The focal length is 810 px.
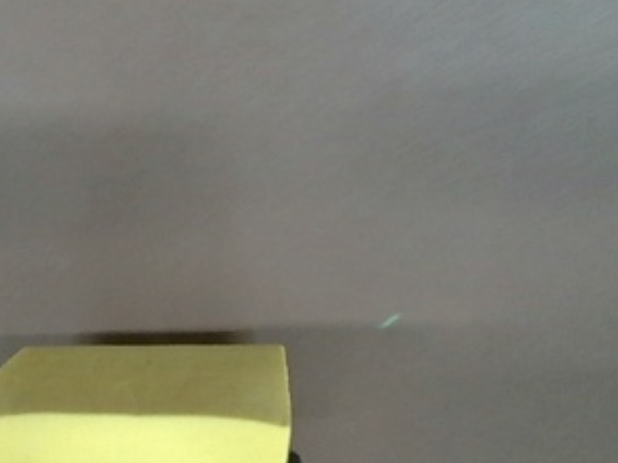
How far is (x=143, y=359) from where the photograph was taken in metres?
0.165

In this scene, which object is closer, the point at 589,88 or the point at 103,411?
the point at 103,411

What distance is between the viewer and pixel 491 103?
20.7 centimetres

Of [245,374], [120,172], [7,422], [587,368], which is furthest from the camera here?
[587,368]

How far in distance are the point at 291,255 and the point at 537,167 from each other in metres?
0.065

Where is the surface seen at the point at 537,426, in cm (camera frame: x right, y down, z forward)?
(5.8, 5.1, 22.4)

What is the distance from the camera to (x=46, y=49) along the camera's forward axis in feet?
0.628

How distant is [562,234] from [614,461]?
0.063 m

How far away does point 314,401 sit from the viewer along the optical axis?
0.708 ft

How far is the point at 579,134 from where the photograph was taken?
21.1cm

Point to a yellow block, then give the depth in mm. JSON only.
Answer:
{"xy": [122, 424], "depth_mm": 127}

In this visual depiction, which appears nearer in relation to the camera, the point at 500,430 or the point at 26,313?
the point at 26,313

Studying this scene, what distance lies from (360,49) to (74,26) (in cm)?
7.1

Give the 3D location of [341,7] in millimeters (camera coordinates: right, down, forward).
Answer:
(7, -55, 199)

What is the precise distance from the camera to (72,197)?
19.8cm

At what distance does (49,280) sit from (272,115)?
71mm

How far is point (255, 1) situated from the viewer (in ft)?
0.643

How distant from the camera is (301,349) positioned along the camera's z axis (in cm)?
21.3
